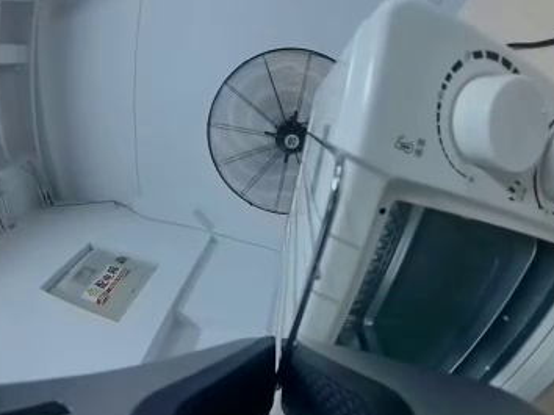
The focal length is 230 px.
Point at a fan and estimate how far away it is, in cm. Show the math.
Pixel: (262, 110)
Endpoints: (238, 195), (284, 48)
Apparent size = √((284 − 238)² + (195 − 48)²) = 154 px
Physical size ≈ 70.1 cm
Depth = focal length × physical size ÷ apparent size = 230 × 70.1 ÷ 154 = 104.7 cm
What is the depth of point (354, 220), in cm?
10.3
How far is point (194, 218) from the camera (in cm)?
173.4
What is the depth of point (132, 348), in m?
0.850
